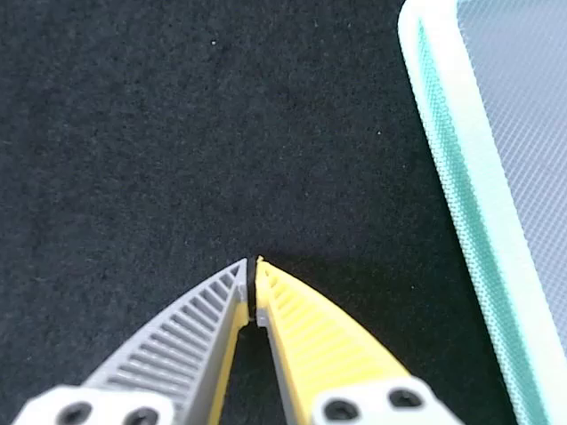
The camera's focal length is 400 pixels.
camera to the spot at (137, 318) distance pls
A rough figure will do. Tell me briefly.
Approximately 125 millimeters.
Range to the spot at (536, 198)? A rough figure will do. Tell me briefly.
I'd estimate 142 millimeters.
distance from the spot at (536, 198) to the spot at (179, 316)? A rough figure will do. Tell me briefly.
Around 124 millimeters.
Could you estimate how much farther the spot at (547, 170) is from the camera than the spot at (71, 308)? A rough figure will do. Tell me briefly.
20 millimeters, approximately.
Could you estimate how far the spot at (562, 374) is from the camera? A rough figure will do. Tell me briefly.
Roughly 107 millimeters.
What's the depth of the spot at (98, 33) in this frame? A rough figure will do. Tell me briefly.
Around 127 millimeters.
